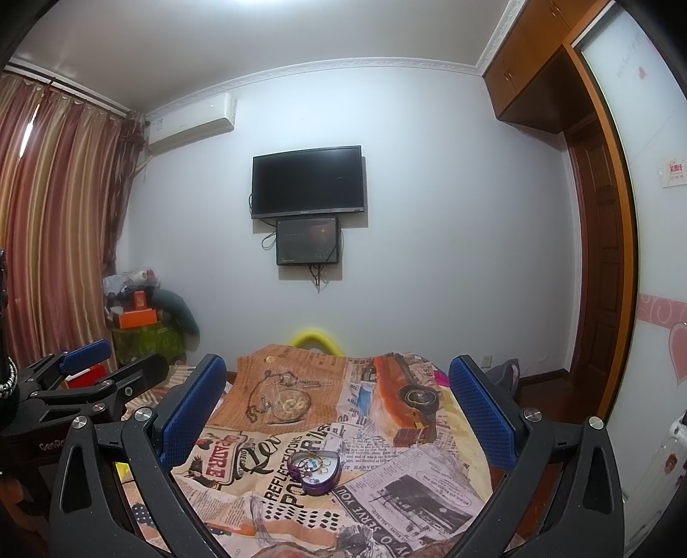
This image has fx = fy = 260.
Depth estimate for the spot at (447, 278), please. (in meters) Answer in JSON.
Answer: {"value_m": 1.596}
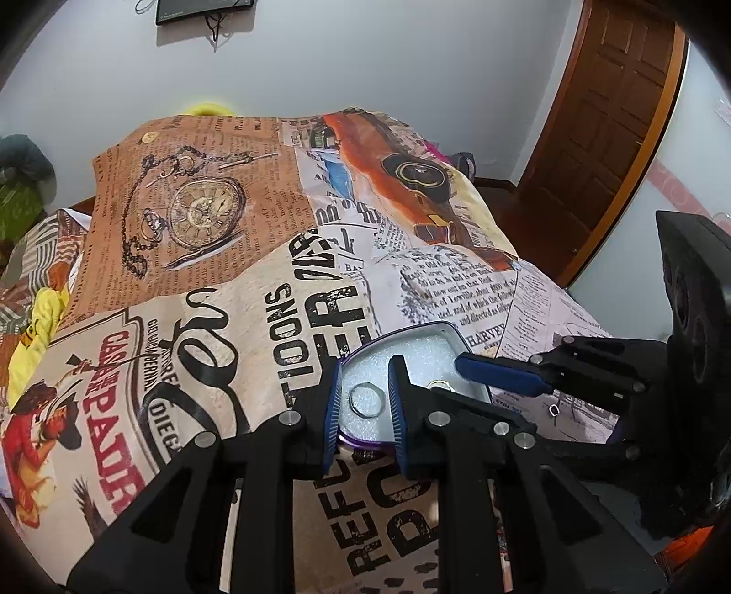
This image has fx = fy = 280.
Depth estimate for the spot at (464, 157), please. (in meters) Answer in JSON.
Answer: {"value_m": 1.356}
